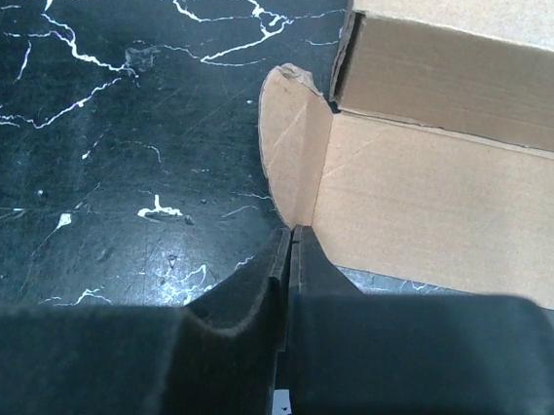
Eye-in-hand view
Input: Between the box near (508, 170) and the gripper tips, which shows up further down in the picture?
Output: the gripper tips
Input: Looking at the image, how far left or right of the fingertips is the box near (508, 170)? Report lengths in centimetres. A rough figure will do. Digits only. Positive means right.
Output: +9
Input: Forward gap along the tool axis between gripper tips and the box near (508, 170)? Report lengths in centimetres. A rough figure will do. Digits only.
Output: 3
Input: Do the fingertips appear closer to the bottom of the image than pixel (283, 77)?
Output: yes
